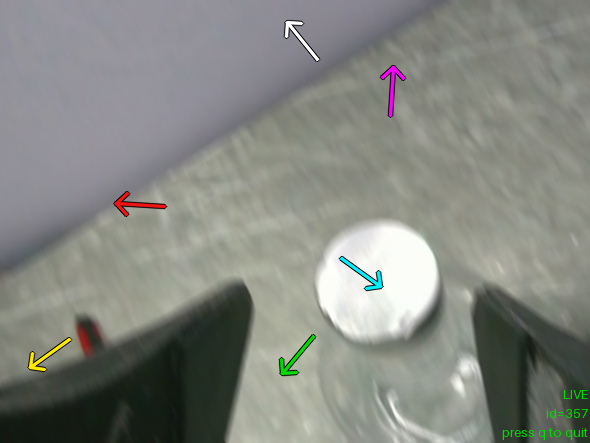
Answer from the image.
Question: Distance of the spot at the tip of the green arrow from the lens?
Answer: 372 mm

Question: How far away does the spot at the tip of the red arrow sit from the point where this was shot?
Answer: 523 mm

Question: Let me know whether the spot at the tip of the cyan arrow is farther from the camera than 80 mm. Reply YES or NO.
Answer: YES

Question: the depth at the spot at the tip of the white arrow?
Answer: 459 mm

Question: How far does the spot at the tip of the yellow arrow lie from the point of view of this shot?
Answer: 446 mm

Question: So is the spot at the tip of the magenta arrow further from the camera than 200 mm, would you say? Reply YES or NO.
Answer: YES

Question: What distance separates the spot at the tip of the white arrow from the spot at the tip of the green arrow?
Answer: 295 mm

